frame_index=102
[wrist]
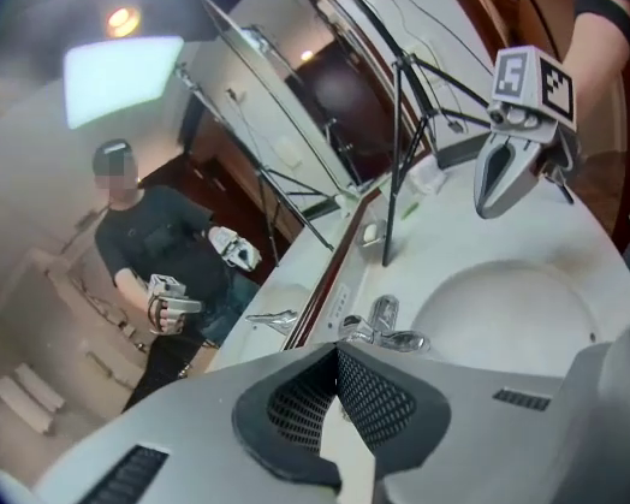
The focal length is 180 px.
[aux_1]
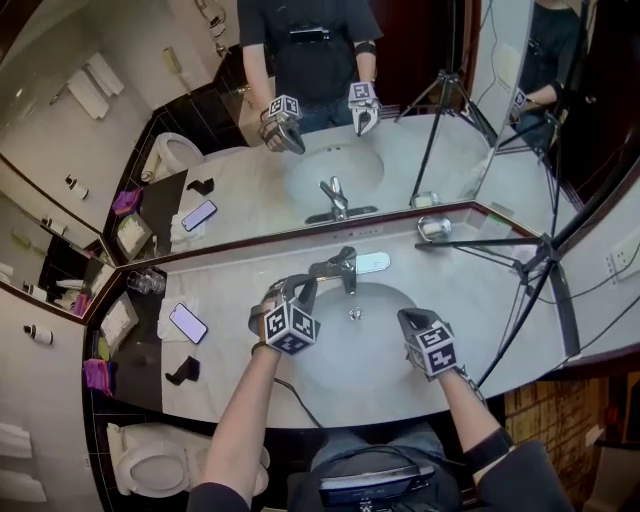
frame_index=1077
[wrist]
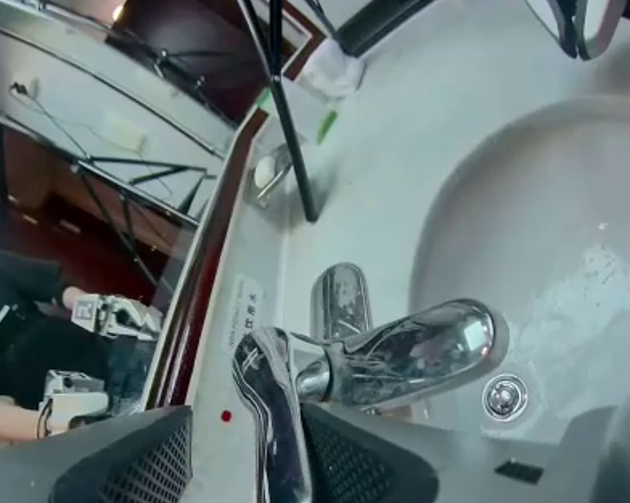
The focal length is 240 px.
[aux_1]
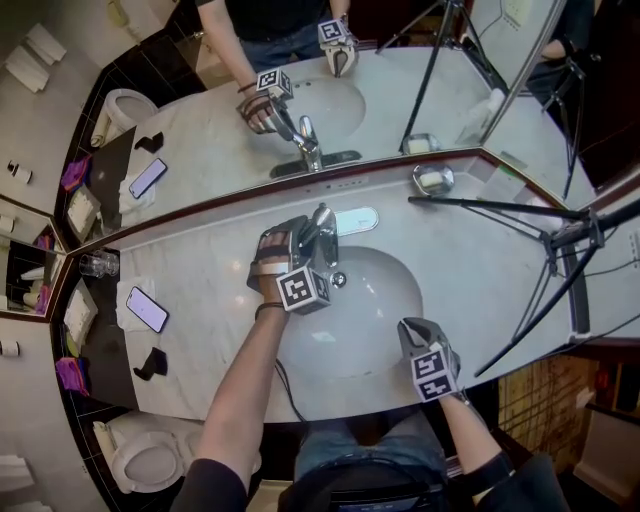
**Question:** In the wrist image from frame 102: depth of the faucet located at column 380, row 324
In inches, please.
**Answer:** 13.9

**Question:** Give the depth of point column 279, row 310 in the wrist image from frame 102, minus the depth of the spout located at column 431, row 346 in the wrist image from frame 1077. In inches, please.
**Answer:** 22.0

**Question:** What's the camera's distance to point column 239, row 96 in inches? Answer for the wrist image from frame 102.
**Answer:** 28.5

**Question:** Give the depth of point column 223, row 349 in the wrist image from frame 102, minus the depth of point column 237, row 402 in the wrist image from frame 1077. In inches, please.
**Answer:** 19.6

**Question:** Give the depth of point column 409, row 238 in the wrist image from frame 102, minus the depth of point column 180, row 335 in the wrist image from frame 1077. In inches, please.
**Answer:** 12.2

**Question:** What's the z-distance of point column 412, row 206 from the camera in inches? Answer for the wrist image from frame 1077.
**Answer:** 10.2

